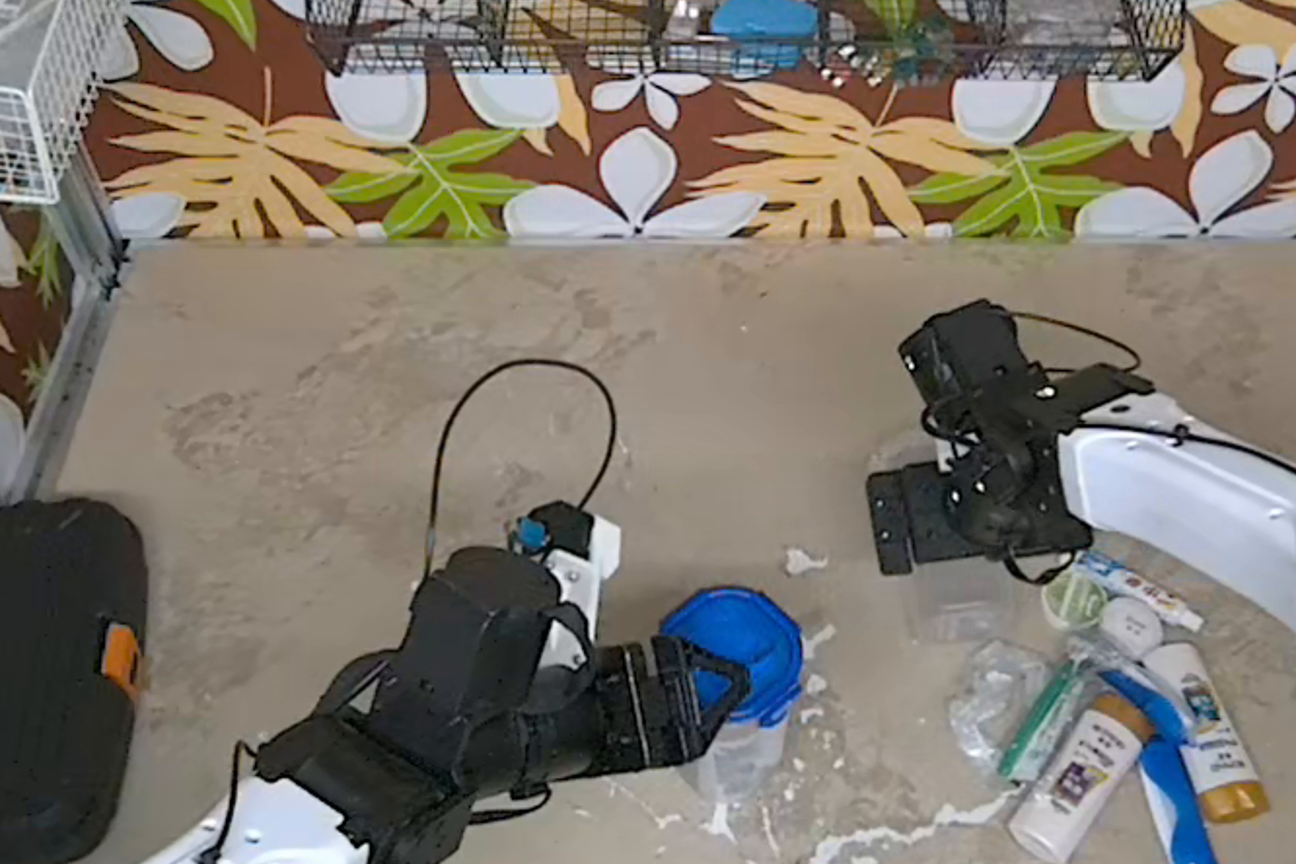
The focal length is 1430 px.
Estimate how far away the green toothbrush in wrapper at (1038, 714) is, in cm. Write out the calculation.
Real size ≈ 9.9 cm
Edge pixels: (999, 776), (1077, 651)
Size in pixels = √((1077 - 999)² + (776 - 651)²) = 147 px
Depth = focal length × real size / size in pixels = 1430 × 9.9 / 147 = 96.3 cm
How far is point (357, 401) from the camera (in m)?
1.134
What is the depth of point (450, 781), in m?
0.650
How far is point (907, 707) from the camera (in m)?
0.965
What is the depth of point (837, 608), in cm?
101.0
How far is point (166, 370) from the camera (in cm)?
115.1
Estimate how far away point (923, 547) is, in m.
0.904
